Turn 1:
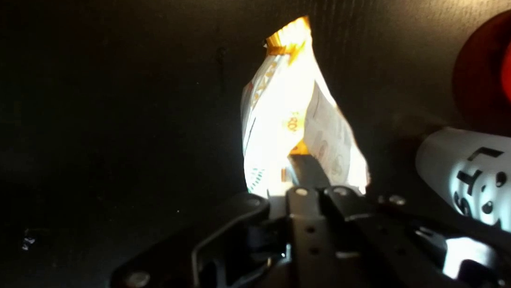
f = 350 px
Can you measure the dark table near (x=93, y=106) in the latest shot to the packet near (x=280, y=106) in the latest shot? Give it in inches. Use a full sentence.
A straight line from the dark table near (x=93, y=106) in the latest shot to the packet near (x=280, y=106) in the latest shot would be 9.1 in long.
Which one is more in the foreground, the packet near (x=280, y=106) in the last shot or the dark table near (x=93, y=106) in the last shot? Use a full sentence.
Weighing the packet near (x=280, y=106) in the last shot against the dark table near (x=93, y=106) in the last shot for camera distance, the nearer is the packet.
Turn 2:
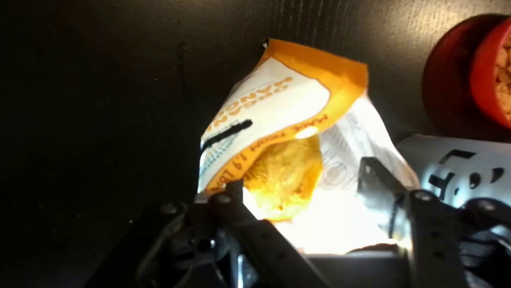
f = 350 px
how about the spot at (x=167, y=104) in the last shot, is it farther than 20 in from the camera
no
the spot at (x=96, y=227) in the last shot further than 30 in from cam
no
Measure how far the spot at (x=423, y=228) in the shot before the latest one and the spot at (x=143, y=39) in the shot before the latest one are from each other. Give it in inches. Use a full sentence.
Between the spot at (x=423, y=228) in the shot before the latest one and the spot at (x=143, y=39) in the shot before the latest one, the distance is 11.1 in.
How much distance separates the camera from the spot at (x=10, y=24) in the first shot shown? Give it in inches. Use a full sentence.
The distance from the camera to the spot at (x=10, y=24) in the first shot shown is 12.1 in.
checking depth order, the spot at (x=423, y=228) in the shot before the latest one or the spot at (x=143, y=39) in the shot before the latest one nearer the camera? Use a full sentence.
Of the spot at (x=423, y=228) in the shot before the latest one and the spot at (x=143, y=39) in the shot before the latest one, the lower depth value goes to the spot at (x=423, y=228) in the shot before the latest one.
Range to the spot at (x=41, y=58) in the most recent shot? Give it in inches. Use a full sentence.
The image puts the spot at (x=41, y=58) in the most recent shot at a depth of 11.3 in.
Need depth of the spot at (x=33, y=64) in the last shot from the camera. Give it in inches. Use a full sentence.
The depth at the spot at (x=33, y=64) in the last shot is 11.3 in.
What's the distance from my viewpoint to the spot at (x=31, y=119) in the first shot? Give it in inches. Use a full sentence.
The camera sees the spot at (x=31, y=119) in the first shot at a depth of 12.9 in.
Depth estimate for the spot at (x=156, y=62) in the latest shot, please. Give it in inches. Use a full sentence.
The spot at (x=156, y=62) in the latest shot is at a depth of 11.6 in.
